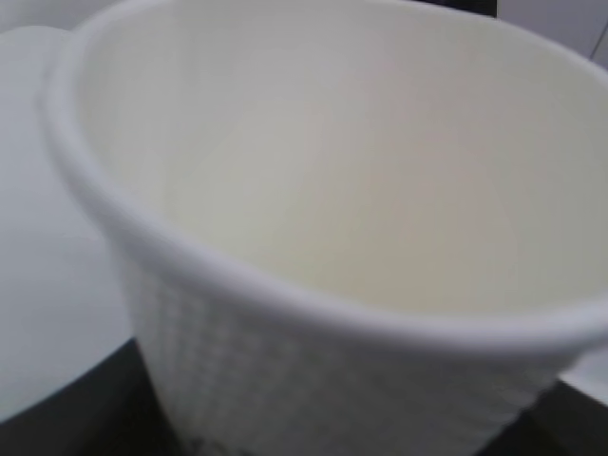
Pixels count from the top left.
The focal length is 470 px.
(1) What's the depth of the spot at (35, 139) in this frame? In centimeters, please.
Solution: 36.0 centimeters
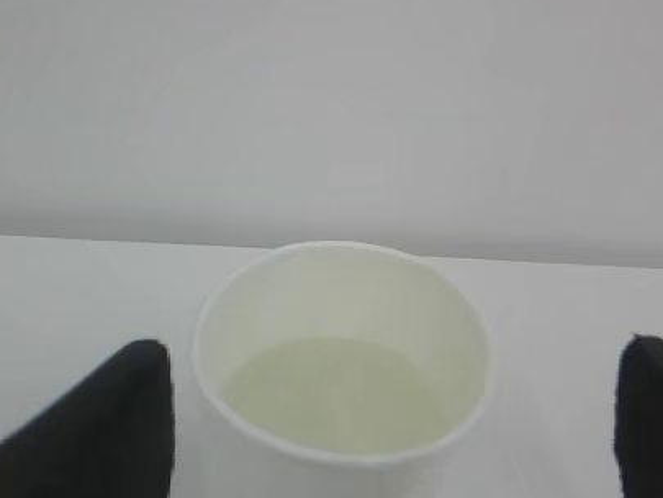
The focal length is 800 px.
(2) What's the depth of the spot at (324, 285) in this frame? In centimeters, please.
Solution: 26.1 centimeters
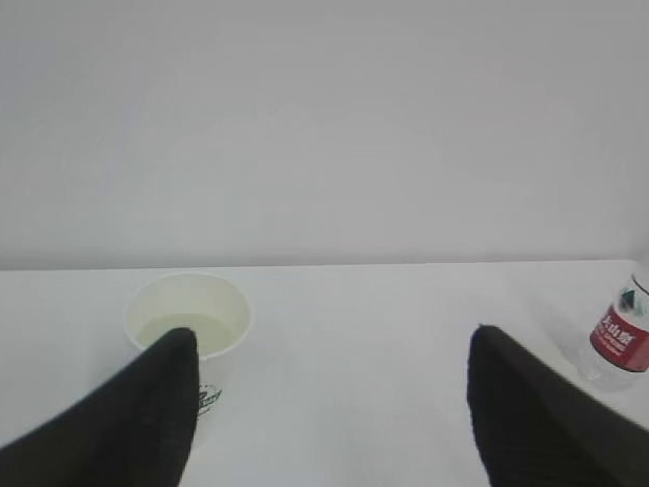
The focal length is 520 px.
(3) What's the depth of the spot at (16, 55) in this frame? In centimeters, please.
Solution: 44.3 centimeters
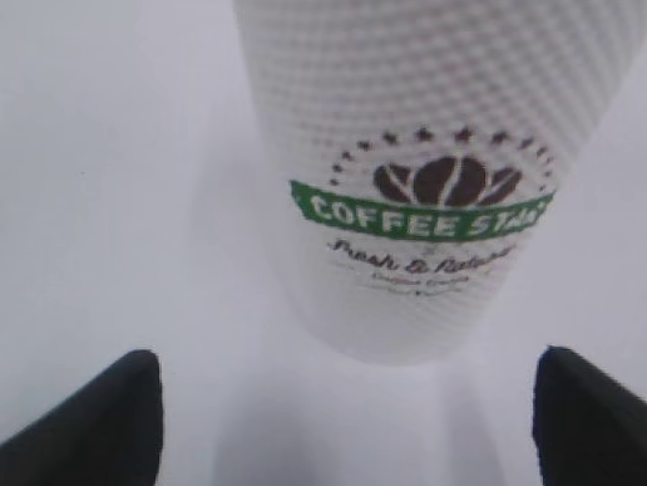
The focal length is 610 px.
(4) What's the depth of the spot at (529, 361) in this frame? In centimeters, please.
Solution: 17.0 centimeters
